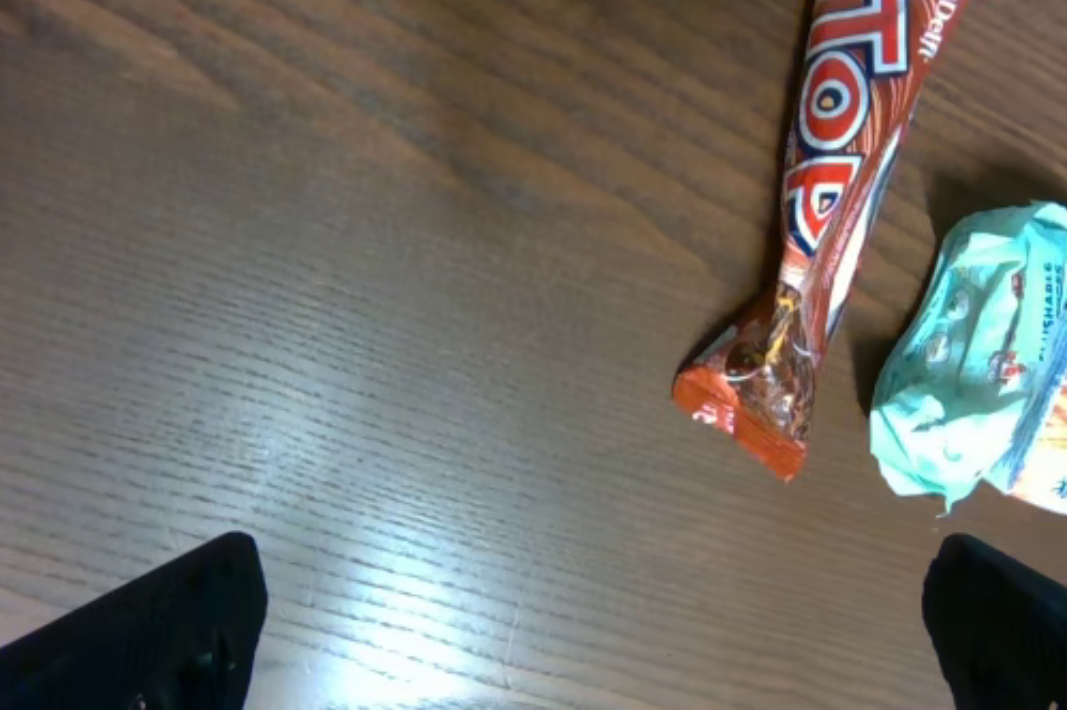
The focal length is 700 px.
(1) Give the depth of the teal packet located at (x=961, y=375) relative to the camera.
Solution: 24.5 centimeters
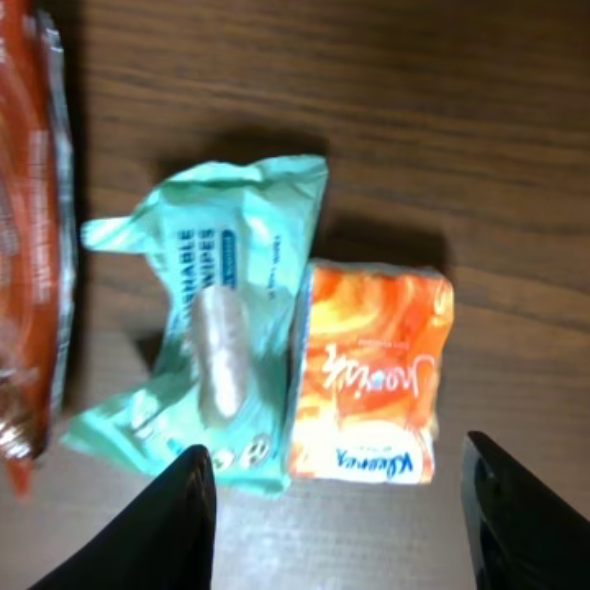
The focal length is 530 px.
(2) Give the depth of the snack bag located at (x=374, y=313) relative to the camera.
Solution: 17.3 centimeters
